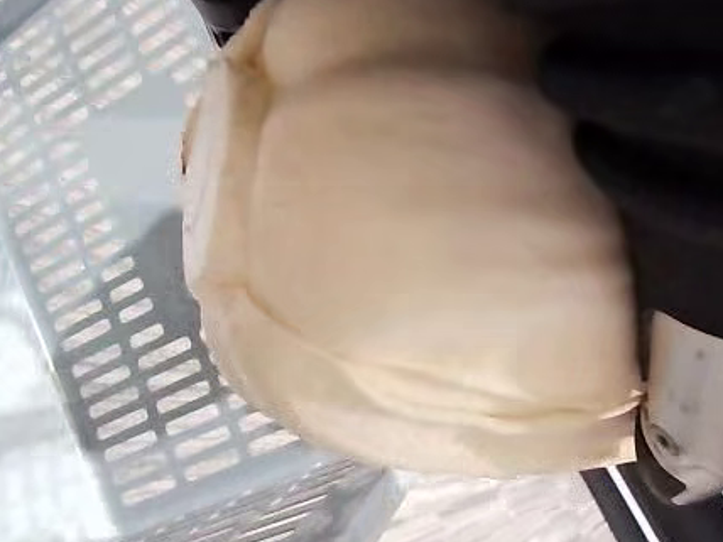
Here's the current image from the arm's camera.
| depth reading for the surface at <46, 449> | 291 millimetres |
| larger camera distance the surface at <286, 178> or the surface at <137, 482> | the surface at <137, 482> |
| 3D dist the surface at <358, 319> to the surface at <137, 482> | 271 millimetres |
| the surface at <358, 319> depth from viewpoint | 76 millimetres |
